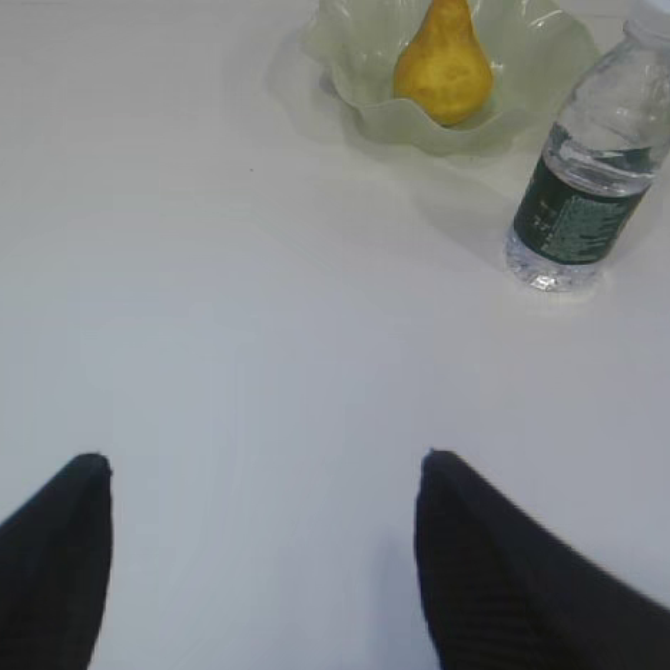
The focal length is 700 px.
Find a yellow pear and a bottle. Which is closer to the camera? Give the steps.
Yellow pear: at (443, 72), depth ≈ 49.9 cm
Bottle: at (614, 129), depth ≈ 36.0 cm
Comparison: 36.0 < 49.9
Closer: bottle
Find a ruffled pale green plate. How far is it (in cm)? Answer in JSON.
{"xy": [539, 47], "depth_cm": 56.2}
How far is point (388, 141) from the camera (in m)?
0.525
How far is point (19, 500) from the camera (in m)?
0.350
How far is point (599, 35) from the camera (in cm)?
63.2
